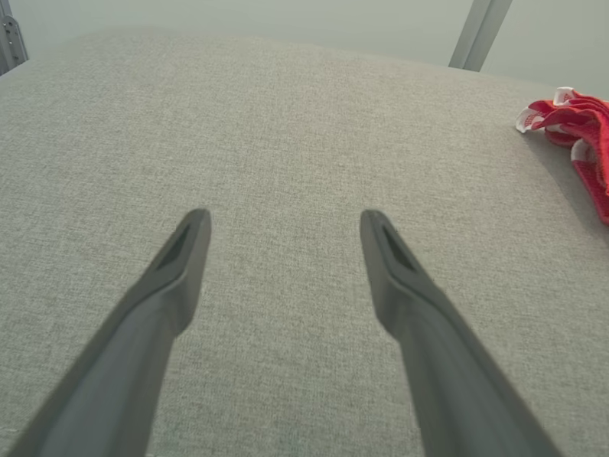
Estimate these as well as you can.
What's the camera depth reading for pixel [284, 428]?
15.4 cm
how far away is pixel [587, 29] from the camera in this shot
70.3 cm
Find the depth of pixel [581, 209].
26.8 cm
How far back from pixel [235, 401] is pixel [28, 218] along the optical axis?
3.4 cm
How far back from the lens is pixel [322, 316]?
18.5 cm
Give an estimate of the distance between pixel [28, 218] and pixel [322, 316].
16.6 cm
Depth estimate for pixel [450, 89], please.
37.9 cm
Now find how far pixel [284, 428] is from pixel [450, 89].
34.9 cm
